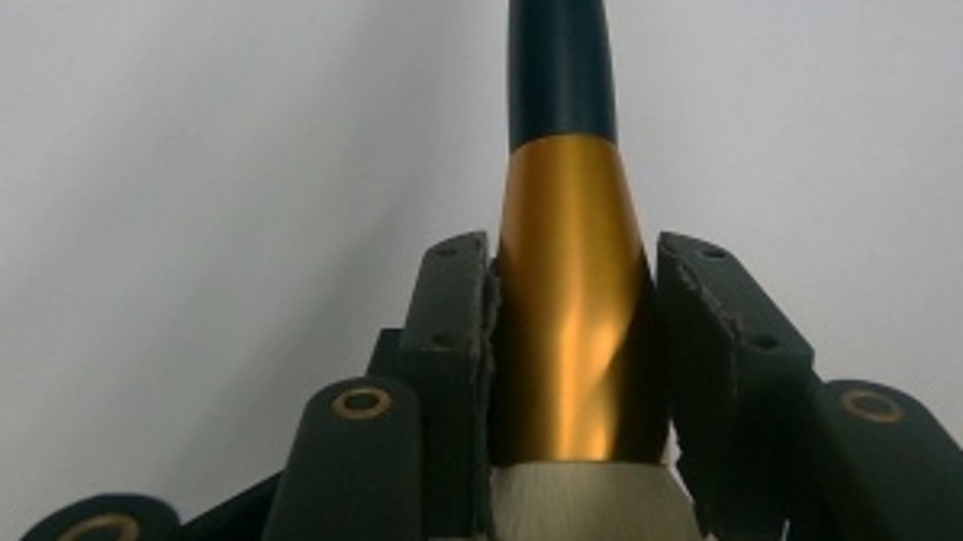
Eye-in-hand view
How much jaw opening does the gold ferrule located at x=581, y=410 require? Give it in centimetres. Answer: 1.7 centimetres
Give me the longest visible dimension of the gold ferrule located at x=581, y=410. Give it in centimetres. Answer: 3.9 centimetres
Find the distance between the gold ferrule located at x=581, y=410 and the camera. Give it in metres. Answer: 0.075 metres
